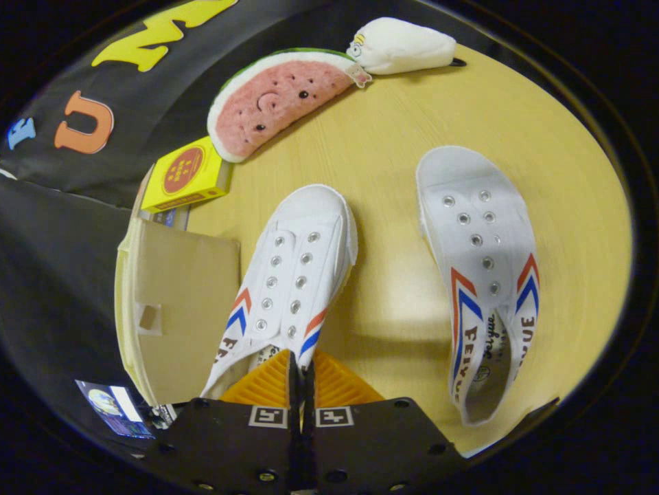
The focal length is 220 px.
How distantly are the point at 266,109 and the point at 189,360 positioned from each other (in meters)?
0.393

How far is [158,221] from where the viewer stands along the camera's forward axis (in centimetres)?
43.1

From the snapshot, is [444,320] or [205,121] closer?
[444,320]

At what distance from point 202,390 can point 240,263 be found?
21.8 cm

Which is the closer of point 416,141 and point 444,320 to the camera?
point 444,320

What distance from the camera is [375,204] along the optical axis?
0.710 feet

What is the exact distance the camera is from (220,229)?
13.95 inches

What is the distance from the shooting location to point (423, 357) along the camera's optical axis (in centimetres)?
15.2

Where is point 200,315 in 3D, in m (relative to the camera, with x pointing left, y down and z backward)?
(0.158, 0.097, -0.229)

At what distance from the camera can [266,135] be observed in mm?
291

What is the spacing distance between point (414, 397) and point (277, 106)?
1.373 feet

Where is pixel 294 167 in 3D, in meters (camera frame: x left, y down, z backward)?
(0.048, -0.130, -0.292)

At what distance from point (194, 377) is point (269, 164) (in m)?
0.369

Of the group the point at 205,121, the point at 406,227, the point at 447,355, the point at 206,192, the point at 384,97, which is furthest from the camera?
the point at 205,121

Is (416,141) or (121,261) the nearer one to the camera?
(416,141)

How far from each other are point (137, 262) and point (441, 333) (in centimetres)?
31.0

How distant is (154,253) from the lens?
7.66 inches

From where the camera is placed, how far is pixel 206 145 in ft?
1.217

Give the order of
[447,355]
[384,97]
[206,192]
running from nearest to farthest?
[447,355], [384,97], [206,192]

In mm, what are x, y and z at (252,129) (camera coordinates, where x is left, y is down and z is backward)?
(109, -204, -272)

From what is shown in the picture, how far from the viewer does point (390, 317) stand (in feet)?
0.588

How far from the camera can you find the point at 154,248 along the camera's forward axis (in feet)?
0.640
